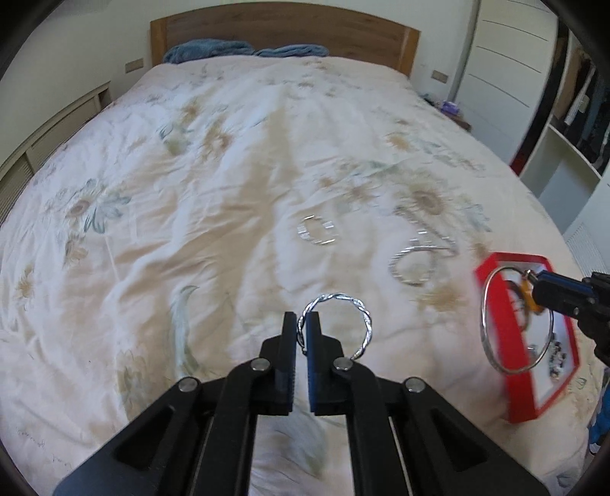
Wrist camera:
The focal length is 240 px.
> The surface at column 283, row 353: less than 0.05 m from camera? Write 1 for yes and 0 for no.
0
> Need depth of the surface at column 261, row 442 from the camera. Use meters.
0.130 m
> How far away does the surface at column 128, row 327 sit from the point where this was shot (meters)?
0.146 m
